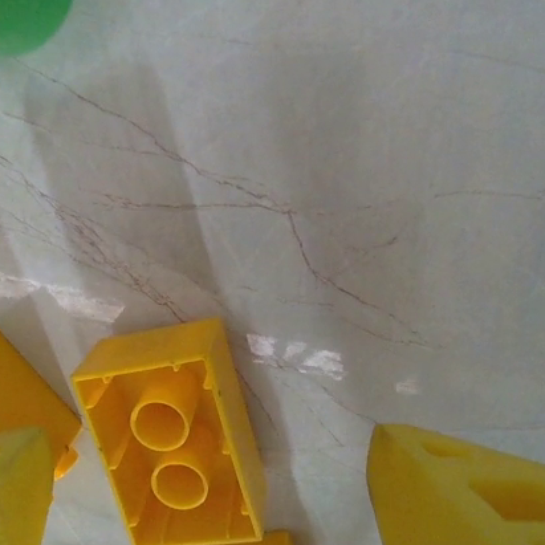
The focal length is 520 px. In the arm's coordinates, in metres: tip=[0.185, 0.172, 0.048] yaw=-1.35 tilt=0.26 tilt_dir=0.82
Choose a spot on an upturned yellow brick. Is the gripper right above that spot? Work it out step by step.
Upturned yellow brick: pixel (166, 447)
Spot straight below the gripper: (220, 397)
Offset right in the picture: about -0.012 m
Offset up in the picture: about -0.014 m
Picture right, in the arm's axes = (cos(yaw), sin(yaw)) = (cos(-1.35), sin(-1.35)) = (0.219, -0.976)
Picture up, in the arm's axes = (-sin(yaw), cos(yaw)) = (0.976, 0.219)
Move = offset right * picture right + offset up * picture up = -0.012 * (0.219, -0.976) + (-0.014) * (0.976, 0.219) = (-0.016, 0.009) m
New position = tip + move = (0.185, 0.172) + (-0.016, 0.009) = (0.169, 0.181) m
Distance to move = sqrt((-0.016)^2 + 0.009^2) = 0.018 m
Lined up (within 0.02 m)? 0.018 < 0.02, so yes
